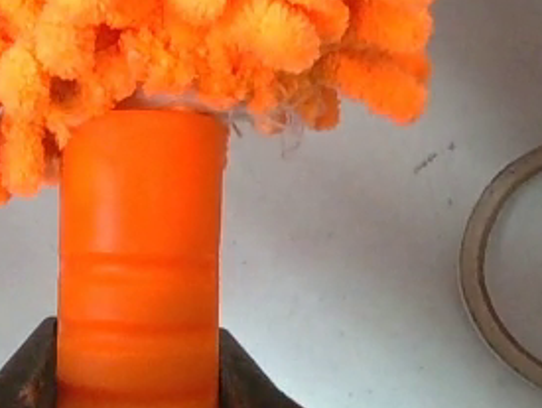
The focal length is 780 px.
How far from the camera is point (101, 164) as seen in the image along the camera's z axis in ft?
0.361

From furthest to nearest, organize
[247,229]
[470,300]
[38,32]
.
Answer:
[247,229]
[470,300]
[38,32]

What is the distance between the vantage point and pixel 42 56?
0.101 meters

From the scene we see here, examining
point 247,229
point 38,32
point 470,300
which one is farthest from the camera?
point 247,229

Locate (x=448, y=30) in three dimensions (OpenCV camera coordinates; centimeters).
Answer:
(6.4, -6.4, 30.6)

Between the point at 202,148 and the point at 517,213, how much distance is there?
201mm

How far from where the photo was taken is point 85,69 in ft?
0.335

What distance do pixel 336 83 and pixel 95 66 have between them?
3.8 cm

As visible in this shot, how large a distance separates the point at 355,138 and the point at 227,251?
0.210 ft

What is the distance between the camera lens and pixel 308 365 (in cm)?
29.0

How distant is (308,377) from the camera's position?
0.289 m

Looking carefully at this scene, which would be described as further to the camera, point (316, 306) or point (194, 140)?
point (316, 306)

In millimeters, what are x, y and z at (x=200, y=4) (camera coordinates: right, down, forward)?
(-9, -26, 102)

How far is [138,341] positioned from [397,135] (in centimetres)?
20.9

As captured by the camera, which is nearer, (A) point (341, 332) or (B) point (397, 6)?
(B) point (397, 6)

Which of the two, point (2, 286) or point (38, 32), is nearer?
point (38, 32)

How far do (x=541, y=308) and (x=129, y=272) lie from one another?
0.210 metres

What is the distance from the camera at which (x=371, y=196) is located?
0.980 feet

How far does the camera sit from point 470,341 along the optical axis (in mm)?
285

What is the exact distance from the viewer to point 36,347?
12.2 centimetres

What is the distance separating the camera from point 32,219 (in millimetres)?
314

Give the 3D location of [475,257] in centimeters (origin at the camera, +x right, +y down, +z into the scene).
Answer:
(7.0, 1.9, 28.5)

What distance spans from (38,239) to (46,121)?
0.215 metres
